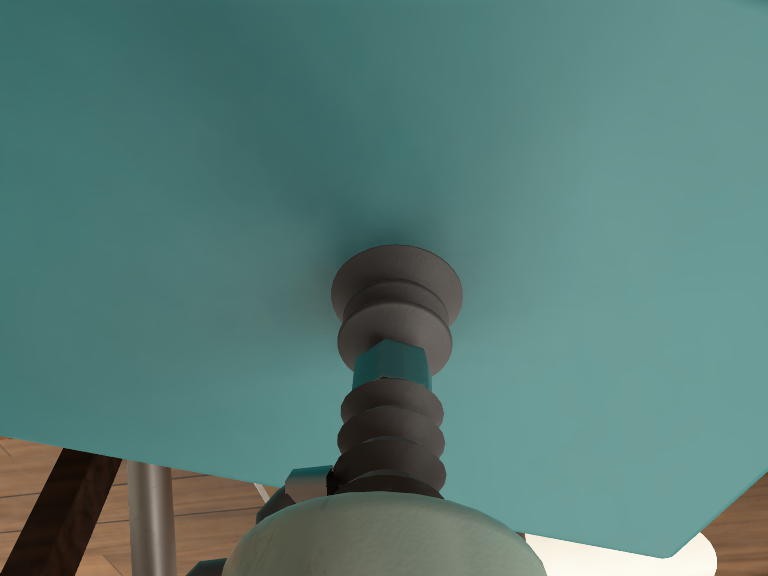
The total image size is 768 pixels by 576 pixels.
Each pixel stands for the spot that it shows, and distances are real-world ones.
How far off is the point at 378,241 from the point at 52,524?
0.91 metres

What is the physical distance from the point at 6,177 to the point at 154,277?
1.16 inches

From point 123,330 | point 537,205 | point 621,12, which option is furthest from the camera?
point 123,330

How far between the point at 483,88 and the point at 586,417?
0.08 metres

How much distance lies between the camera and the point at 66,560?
2.774ft

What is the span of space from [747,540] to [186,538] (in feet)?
4.41

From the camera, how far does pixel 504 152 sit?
106 millimetres

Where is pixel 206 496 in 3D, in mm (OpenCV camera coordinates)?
(-408, 479, 1525)

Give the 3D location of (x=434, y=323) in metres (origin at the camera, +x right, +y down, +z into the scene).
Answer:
(0.008, 0.006, 0.111)

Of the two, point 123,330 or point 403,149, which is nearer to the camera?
point 403,149

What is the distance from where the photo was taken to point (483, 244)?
11.7cm

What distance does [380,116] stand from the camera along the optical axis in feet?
0.34

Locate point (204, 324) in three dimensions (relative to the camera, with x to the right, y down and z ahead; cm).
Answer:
(-3.6, 0.7, 13.2)

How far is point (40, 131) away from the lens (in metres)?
0.11

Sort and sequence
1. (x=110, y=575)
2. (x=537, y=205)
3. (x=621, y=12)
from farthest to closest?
(x=110, y=575)
(x=537, y=205)
(x=621, y=12)

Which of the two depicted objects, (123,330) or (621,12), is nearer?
(621,12)

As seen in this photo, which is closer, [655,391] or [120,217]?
[120,217]

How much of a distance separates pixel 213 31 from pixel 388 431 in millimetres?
62

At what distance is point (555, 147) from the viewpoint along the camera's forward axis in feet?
0.34

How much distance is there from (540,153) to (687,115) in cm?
2.2

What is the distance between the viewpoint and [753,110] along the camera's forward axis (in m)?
0.10

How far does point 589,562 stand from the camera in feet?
5.40

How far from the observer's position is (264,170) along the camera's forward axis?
109mm
